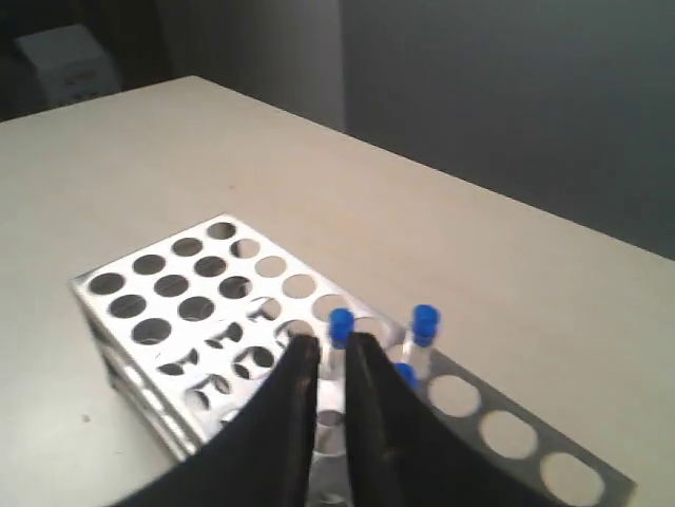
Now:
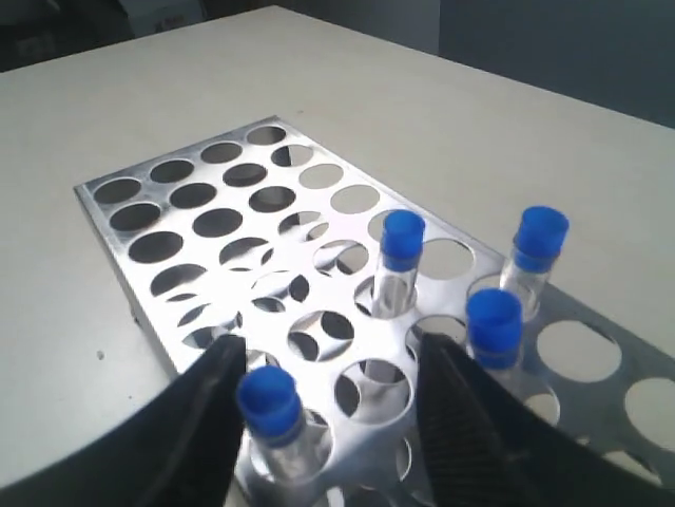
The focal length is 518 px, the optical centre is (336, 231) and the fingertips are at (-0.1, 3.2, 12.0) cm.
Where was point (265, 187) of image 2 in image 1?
[228, 277]
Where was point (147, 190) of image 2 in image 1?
[132, 282]
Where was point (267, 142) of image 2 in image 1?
[223, 236]
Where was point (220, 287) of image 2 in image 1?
[209, 362]
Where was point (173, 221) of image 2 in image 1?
[160, 308]
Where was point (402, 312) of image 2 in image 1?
[342, 374]
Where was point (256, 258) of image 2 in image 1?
[229, 336]
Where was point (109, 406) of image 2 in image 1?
[101, 461]
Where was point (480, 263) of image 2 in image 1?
[391, 335]
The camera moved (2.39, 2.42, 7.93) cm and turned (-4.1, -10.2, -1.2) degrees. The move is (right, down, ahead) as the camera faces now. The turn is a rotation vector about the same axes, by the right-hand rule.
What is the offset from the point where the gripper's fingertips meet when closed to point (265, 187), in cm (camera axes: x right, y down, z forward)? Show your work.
In image 1: (228, 277)
Lens distortion: small
Without the rotation = (228, 277) rotated by (4.1, 10.2, 1.2) degrees = (321, 238)
Parallax in x = 321 - 265 = 56 px
Pixels from centre = 321 - 336 = -15 px
Depth = (focal length * move right - pixels from centre * move ahead) / parallax = (518 * 2.39 - (-15) * 7.93) / 56 = (1238.02 - (-118.95)) / 56 = 1356.97 / 56 = 24.2 cm
Right of the camera = (x - centre x) * depth / focal length = (265 - 336) * 24.2 / 518 = -3.3 cm
Down from the camera = (y - centre y) * depth / focal length = (187 - 231) * 24.2 / 518 = -2.1 cm
From the fingertips = (right, down, depth) - fingertips = (-3.3, -2.1, 24.2) - (-0.1, 3.2, 12.0) = (-3.2, -5.3, 12.2) cm
Would the fingertips close on that exact spot? no
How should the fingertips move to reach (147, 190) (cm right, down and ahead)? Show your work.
In image 1: (132, 282)
Lens distortion: small
Without the rotation = (132, 282) rotated by (4.1, 10.2, 1.2) degrees = (233, 240)
Parallax in x = 233 - 147 = 86 px
Pixels from centre = 233 - 336 = -103 px
Depth = (focal length * move right - pixels from centre * move ahead) / parallax = (518 * 2.39 - (-103) * 7.93) / 86 = (1238.02 - (-816.79)) / 86 = 2054.81 / 86 = 23.9 cm
Right of the camera = (x - centre x) * depth / focal length = (147 - 336) * 23.9 / 518 = -8.7 cm
Down from the camera = (y - centre y) * depth / focal length = (190 - 231) * 23.9 / 518 = -1.9 cm
From the fingertips = (right, down, depth) - fingertips = (-8.7, -1.9, 23.9) - (-0.1, 3.2, 12.0) = (-8.6, -5.1, 11.9) cm
Would the fingertips close on that exact spot? no
